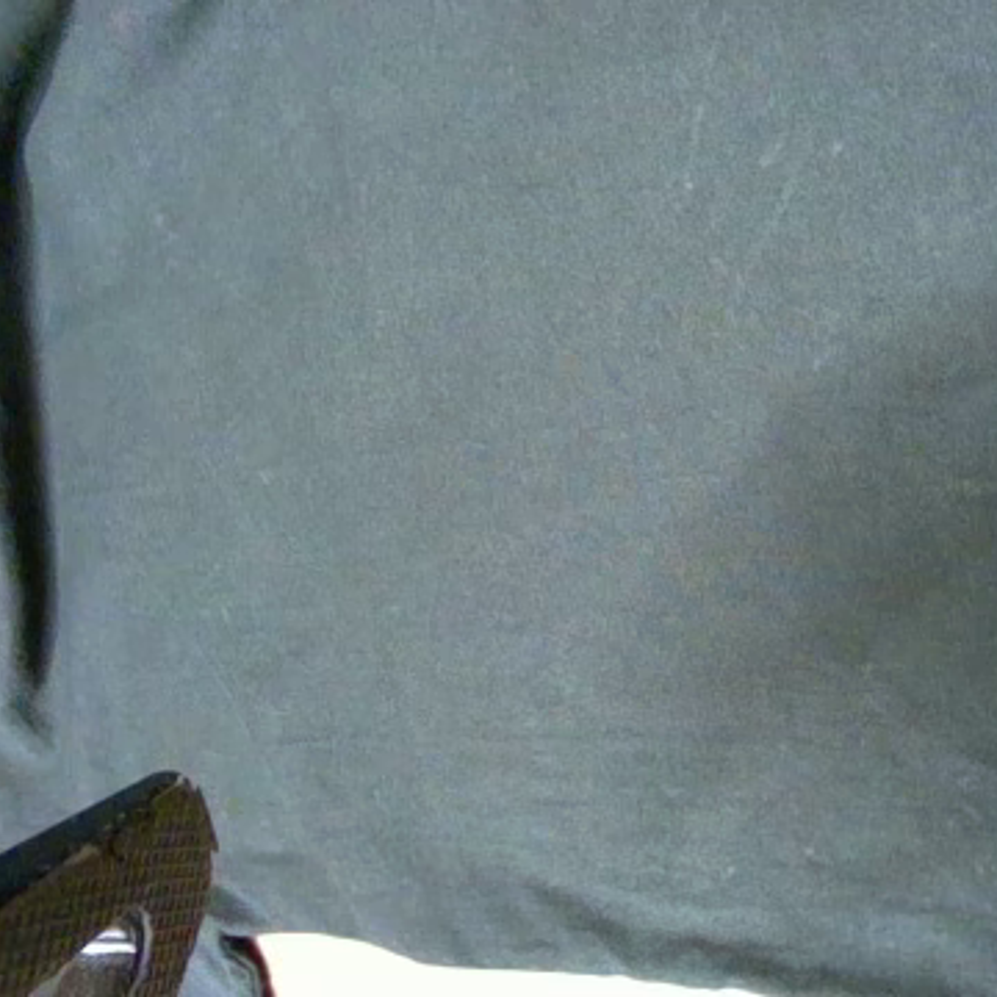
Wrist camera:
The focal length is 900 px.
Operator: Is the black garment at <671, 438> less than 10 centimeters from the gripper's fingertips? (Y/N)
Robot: N
